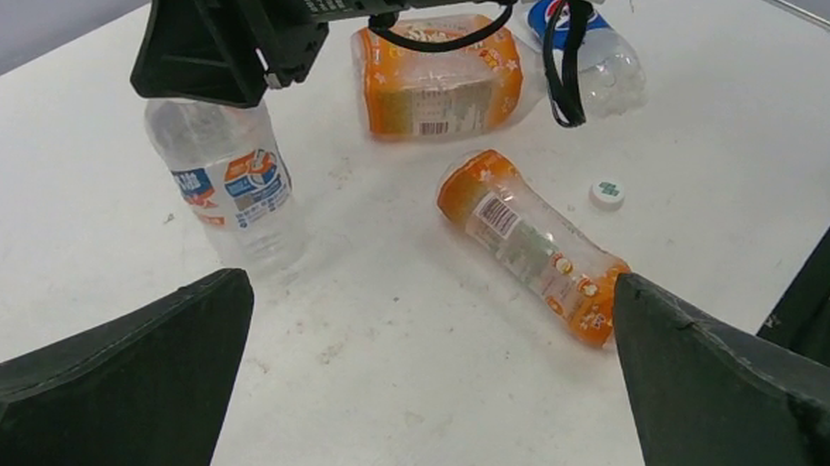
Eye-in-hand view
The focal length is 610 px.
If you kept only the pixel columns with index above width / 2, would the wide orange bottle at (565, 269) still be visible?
yes
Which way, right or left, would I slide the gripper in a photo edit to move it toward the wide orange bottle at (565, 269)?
right
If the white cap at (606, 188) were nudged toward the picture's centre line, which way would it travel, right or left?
left
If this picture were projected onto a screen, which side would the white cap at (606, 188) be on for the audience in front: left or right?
right
